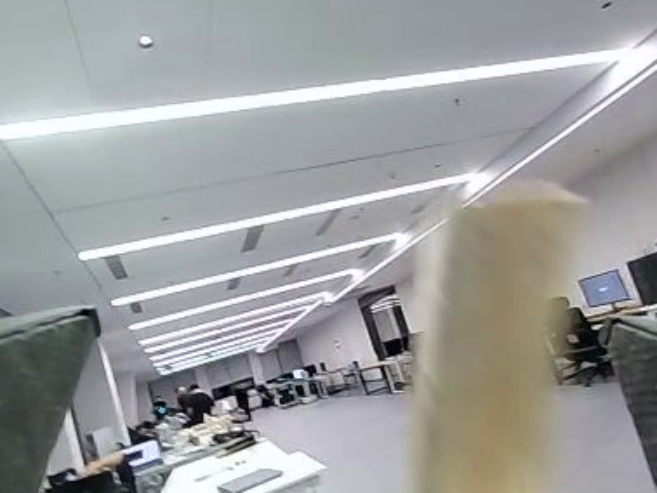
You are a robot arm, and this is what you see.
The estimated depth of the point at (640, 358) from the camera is 8.1 cm.
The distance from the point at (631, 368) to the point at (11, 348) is 9.4 cm.
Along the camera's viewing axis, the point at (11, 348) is 7.2 cm out.
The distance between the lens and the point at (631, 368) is 8.5 cm.
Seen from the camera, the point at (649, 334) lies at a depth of 8.1 cm.
